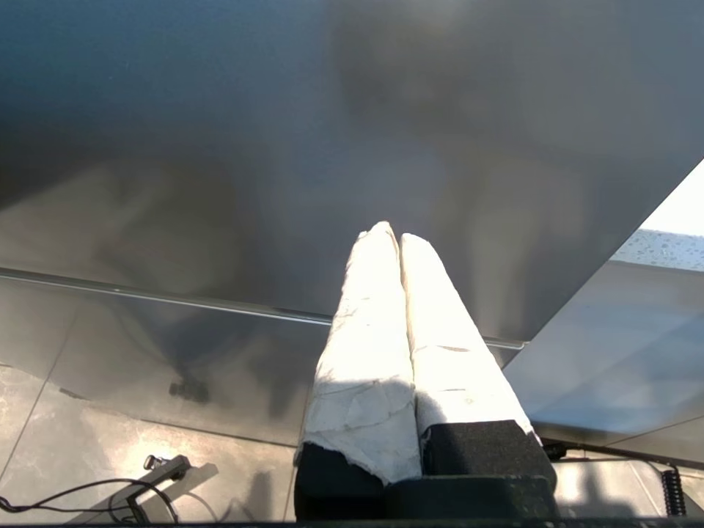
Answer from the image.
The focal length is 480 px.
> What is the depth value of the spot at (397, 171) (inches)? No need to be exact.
Close to 8 inches.
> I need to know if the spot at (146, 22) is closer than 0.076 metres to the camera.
no
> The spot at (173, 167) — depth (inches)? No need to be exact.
Its depth is about 9 inches.
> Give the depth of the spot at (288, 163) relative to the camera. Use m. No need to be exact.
0.22 metres.
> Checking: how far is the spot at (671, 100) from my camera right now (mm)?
Approximately 168 millimetres.
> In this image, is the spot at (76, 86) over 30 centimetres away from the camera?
no
